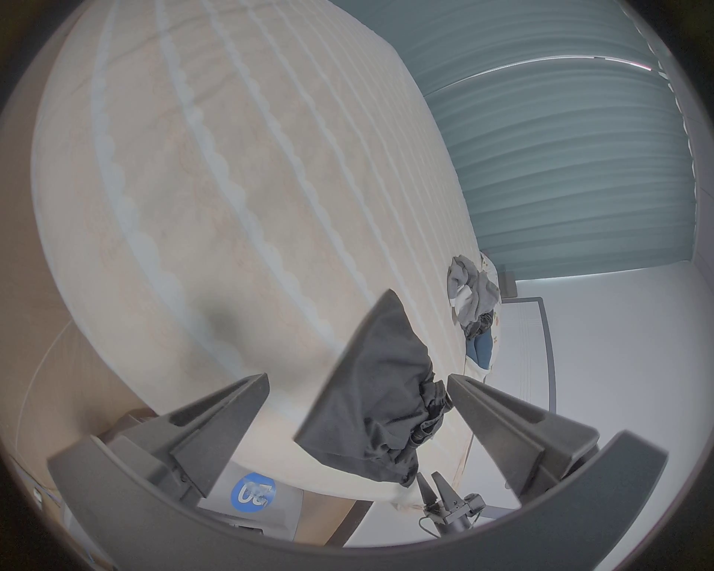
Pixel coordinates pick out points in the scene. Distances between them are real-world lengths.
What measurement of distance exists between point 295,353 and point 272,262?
8.0 centimetres

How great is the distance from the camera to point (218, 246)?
11.8 centimetres

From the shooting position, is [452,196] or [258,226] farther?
[452,196]

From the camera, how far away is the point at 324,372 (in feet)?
0.587

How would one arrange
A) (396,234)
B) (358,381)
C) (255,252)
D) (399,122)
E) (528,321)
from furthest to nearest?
(528,321) → (399,122) → (396,234) → (358,381) → (255,252)

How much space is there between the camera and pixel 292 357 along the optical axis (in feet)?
0.510

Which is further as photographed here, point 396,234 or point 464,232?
point 464,232

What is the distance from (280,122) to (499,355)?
4.844ft

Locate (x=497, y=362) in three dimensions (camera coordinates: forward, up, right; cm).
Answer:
(100.6, -48.9, 90.2)

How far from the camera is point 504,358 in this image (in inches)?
39.32

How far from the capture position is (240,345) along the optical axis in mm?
124

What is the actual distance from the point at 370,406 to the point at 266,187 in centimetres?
24.7

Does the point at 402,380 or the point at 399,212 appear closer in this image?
the point at 402,380

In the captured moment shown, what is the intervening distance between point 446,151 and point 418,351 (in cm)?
110.0

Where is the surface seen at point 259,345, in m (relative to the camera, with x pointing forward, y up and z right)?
(0.135, -0.046, -0.073)

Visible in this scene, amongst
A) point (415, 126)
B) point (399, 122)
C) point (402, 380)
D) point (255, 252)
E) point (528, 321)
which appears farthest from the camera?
point (528, 321)

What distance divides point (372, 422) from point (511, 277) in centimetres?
189.8

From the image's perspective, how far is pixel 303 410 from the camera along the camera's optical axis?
0.510 ft

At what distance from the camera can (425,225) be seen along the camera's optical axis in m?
0.416

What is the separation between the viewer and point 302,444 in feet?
0.460

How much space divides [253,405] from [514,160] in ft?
5.709

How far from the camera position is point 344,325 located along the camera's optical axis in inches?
8.11

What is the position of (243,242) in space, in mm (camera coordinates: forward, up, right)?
(132, 33, -85)
